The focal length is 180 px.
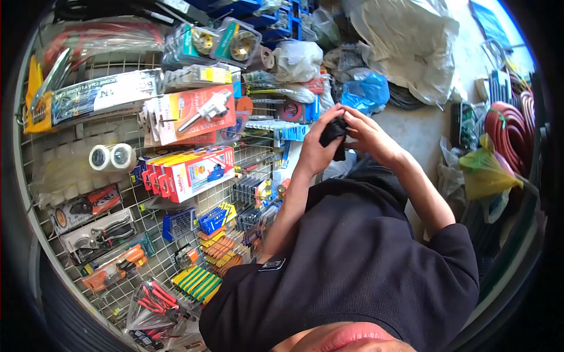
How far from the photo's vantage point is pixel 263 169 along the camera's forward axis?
1.14m

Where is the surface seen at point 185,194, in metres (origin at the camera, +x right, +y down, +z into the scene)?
(-0.206, 0.055, 0.371)

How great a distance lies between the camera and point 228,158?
1.556ft

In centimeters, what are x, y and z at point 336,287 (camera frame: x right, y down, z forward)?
(7.0, 13.8, 17.2)

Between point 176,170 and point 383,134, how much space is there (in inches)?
16.31

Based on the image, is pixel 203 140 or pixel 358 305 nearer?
pixel 358 305

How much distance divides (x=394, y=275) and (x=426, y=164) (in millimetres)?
1405

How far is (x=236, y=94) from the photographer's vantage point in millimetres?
677

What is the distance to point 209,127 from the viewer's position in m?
0.46

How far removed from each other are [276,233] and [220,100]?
0.36 m

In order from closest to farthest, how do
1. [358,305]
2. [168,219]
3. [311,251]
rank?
[358,305], [311,251], [168,219]

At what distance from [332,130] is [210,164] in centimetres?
29.2

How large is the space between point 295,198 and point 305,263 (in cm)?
19.3

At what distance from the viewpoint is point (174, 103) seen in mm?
376

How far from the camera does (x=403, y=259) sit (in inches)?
6.58

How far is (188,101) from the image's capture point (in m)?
0.40

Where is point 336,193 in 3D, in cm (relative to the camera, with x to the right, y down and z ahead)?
(14.2, 5.6, 41.2)

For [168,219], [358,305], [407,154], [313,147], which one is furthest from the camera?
[168,219]

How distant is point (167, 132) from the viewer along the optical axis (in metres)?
0.39

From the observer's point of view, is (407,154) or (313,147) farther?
(313,147)

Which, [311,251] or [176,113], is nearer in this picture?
[311,251]

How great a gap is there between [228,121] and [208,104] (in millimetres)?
89

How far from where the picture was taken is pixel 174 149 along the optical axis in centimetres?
48.6
